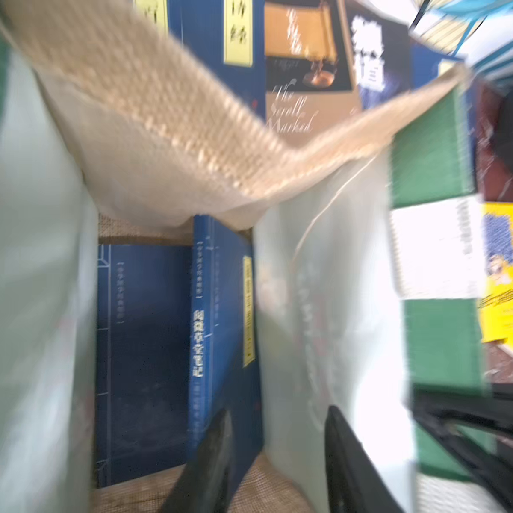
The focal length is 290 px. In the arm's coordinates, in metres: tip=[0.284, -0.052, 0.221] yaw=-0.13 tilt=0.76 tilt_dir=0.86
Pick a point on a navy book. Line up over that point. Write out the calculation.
Navy book: pixel (143, 293)
Spot straight below the gripper: (212, 367)
Offset right in the picture ≈ -0.035 m
Offset up in the picture ≈ 0.043 m
Picture right, in the arm's axes = (cos(yaw), sin(yaw)) = (cos(-0.13), sin(-0.13)) = (0.992, -0.130)
Picture up, in the arm's axes = (-sin(yaw), cos(yaw)) = (0.130, 0.992)
Move = offset right · picture right + offset up · picture up = -0.035 · (0.992, -0.130) + 0.043 · (0.130, 0.992) = (-0.029, 0.047) m
New position = tip + move = (0.284, -0.052) + (-0.029, 0.047) = (0.255, -0.005) m
Length of the move = √((-0.029)² + 0.047²) = 0.055 m
Lined up before the move (within 0.02 m)? 0.055 ≥ 0.02, so no
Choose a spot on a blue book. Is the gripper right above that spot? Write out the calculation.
Blue book: pixel (225, 383)
Spot straight below the gripper: (212, 367)
Offset right in the picture ≈ 0.014 m
Offset up in the picture ≈ -0.014 m
Picture right, in the arm's axes = (cos(yaw), sin(yaw)) = (cos(-0.13), sin(-0.13)) = (0.992, -0.130)
Picture up, in the arm's axes = (-sin(yaw), cos(yaw)) = (0.130, 0.992)
Move = offset right · picture right + offset up · picture up = 0.014 · (0.992, -0.130) + (-0.014) · (0.130, 0.992) = (0.012, -0.016) m
New position = tip + move = (0.284, -0.052) + (0.012, -0.016) = (0.296, -0.068) m
Length of the move = √(0.012² + (-0.016)²) = 0.02000 m
Lined up (within 0.02 m)? 0.02000 ≥ 0.02, so no
